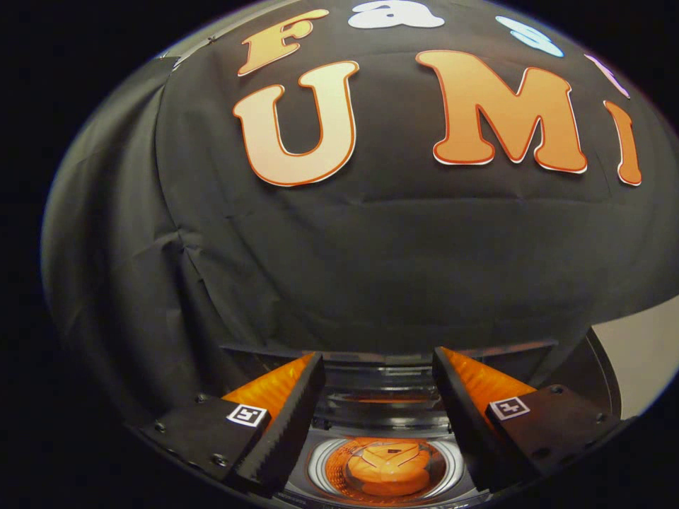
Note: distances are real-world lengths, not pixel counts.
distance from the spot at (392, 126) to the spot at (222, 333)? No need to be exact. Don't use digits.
eighty-nine centimetres
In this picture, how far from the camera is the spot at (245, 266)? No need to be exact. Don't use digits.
seventy-three centimetres
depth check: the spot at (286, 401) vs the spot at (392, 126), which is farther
the spot at (392, 126)
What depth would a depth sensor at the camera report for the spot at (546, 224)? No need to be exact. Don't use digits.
thirty-seven centimetres
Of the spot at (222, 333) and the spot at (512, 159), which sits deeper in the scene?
the spot at (222, 333)
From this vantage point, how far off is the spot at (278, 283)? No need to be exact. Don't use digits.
seventy-three centimetres
